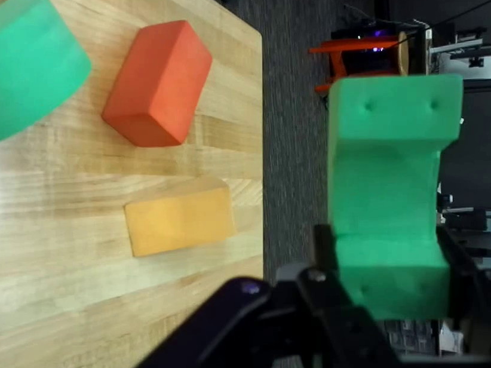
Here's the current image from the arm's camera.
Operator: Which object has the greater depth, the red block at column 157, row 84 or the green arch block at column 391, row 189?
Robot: The red block.
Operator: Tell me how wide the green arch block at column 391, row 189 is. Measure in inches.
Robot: 1.5 in.
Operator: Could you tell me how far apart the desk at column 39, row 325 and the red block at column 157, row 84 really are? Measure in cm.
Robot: 14.8 cm.
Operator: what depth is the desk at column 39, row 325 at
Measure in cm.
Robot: 23.1 cm.
